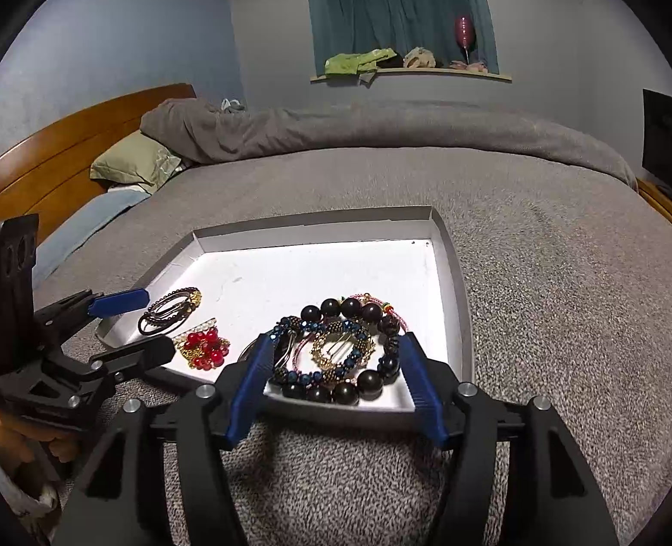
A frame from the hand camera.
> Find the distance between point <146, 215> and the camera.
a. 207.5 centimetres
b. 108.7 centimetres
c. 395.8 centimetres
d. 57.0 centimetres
d
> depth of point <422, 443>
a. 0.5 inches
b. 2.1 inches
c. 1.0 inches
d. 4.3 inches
d
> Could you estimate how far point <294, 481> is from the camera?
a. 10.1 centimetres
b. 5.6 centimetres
a
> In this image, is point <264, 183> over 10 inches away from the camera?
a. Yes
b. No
a
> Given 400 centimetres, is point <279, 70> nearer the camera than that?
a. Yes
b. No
a
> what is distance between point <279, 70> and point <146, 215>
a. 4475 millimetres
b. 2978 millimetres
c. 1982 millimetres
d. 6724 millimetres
c
